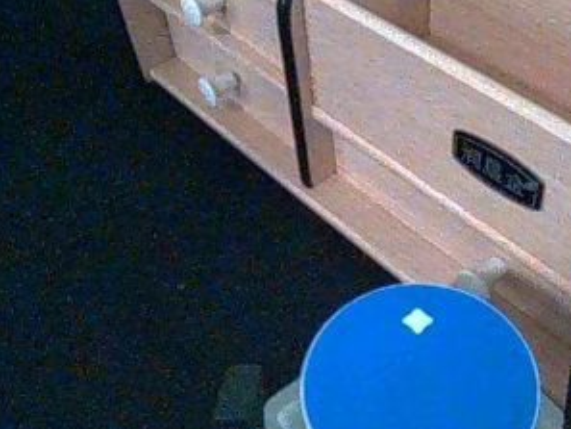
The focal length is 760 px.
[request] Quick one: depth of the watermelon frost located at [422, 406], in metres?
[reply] 0.166
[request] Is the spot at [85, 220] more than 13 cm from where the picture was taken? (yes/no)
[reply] Yes.
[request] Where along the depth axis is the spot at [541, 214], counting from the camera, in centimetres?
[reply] 18.9
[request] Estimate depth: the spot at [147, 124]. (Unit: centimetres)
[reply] 33.0
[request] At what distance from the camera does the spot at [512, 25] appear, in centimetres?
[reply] 23.7
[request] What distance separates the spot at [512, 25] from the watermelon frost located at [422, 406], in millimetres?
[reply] 133
